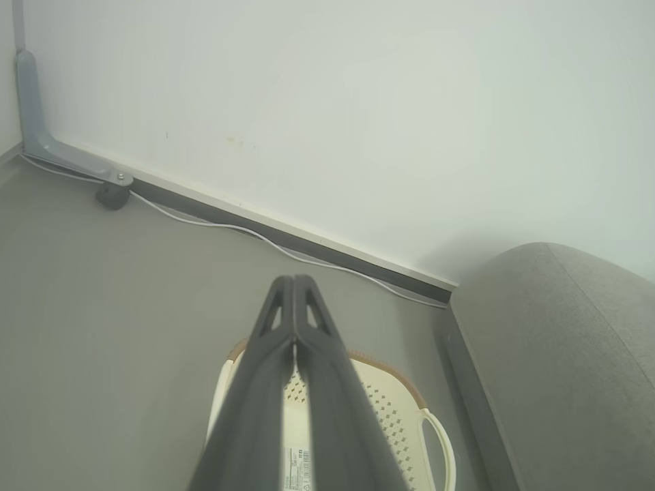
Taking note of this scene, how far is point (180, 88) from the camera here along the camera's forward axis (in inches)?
23.22

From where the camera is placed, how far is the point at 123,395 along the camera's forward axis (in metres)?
0.431

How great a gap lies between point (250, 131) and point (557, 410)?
682 millimetres

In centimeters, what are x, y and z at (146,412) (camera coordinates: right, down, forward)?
(-25.0, 23.3, 42.8)

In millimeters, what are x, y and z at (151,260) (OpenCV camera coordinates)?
(-339, 28, 618)

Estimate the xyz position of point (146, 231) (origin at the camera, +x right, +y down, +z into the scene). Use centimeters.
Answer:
(-37.3, -3.0, 66.1)

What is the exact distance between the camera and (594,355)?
47.2 cm

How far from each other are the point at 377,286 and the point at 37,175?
2.671ft

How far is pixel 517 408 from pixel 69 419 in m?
0.648

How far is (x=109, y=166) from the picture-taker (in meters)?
0.654

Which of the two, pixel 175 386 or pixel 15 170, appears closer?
pixel 175 386

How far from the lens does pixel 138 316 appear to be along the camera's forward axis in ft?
1.722

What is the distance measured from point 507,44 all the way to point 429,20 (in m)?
0.135

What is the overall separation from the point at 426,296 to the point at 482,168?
38.0 cm

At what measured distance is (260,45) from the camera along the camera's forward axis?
550 mm

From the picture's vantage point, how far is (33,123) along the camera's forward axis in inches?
22.36

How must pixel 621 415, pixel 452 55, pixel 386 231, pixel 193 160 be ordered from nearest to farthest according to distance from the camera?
1. pixel 621 415
2. pixel 452 55
3. pixel 193 160
4. pixel 386 231

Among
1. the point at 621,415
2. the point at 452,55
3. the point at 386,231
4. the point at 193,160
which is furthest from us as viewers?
the point at 386,231

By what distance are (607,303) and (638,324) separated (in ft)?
0.151

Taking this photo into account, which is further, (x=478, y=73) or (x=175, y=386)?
(x=478, y=73)

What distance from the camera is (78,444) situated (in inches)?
14.42

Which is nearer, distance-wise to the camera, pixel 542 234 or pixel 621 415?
pixel 621 415

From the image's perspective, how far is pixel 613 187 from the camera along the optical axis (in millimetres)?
727
